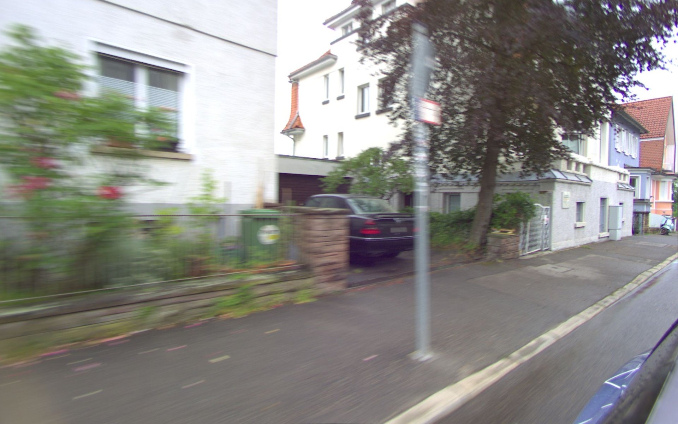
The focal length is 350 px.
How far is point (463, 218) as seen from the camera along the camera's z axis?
9.97 metres

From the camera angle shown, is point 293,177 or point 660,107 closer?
point 293,177

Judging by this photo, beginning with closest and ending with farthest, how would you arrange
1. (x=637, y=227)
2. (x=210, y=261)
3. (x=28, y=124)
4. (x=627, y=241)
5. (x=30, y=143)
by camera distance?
1. (x=28, y=124)
2. (x=30, y=143)
3. (x=210, y=261)
4. (x=627, y=241)
5. (x=637, y=227)

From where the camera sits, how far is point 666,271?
27.8 feet

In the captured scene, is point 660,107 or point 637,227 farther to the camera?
point 660,107

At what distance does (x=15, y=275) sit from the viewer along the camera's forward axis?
11.7 feet

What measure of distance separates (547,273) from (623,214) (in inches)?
420

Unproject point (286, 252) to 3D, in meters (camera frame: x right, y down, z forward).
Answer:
(-0.74, 0.66, 5.41)

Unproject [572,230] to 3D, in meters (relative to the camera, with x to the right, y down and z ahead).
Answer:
(7.73, 0.69, 11.40)

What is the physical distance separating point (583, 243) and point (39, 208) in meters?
14.4

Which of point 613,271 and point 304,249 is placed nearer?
point 304,249

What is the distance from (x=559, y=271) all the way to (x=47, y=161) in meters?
8.73

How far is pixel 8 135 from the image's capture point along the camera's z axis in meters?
3.16

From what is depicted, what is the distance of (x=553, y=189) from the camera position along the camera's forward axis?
34.3 ft

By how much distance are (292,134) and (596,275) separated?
17307 mm

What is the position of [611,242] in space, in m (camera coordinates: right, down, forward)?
(10.43, 1.24, 13.23)

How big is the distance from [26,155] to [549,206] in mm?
11797

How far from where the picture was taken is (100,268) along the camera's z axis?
3.88 metres

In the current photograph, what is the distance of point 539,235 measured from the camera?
994cm

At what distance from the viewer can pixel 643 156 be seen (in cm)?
3291

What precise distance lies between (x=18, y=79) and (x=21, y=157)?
782 millimetres

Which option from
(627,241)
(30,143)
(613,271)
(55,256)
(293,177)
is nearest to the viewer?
(55,256)

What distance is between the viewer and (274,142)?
7800 millimetres
